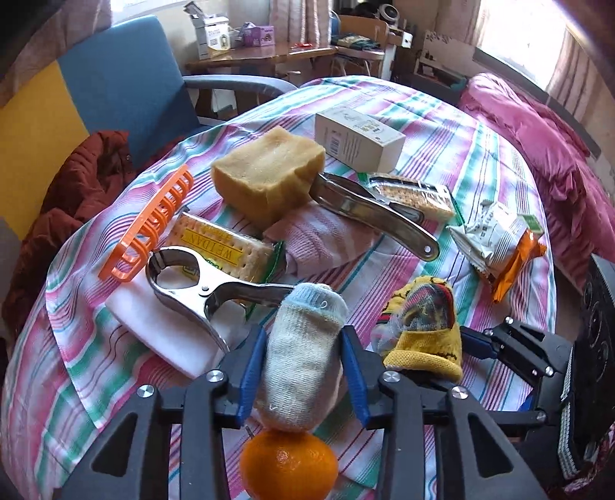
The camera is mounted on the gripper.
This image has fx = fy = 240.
The snack bag at pixel 496,239 is at a depth of 137 millimetres.
Of the spot at pixel 177,91 and the orange rack at pixel 154,223, the one in front from the camera's view is the orange rack at pixel 154,223.
Between the spot at pixel 146,432 and the white sock at pixel 304,362, the one that lies farther from the camera is the white sock at pixel 304,362.
The direct distance between the white box at pixel 358,135 and the pink cloth at pixel 323,239 works out to 134 millimetres.
The sponge block at pixel 265,173 and the white sock at pixel 304,362 sit about 134 millimetres from each other.
The white box at pixel 358,135 lies at roughly 211 millimetres from the camera.
